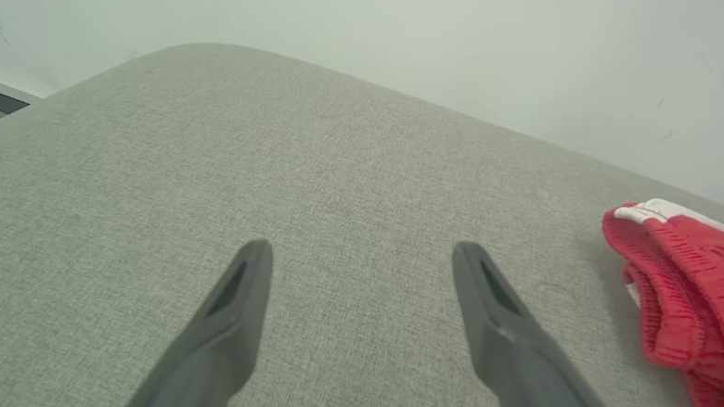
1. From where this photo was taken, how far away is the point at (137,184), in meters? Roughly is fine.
0.25
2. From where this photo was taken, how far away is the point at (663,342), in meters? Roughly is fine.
0.20
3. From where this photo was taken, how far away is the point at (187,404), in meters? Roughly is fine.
0.06
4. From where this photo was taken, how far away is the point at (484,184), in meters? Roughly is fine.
0.32
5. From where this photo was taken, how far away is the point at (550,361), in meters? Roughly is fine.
0.07
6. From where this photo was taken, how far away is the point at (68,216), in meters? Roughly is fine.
0.22
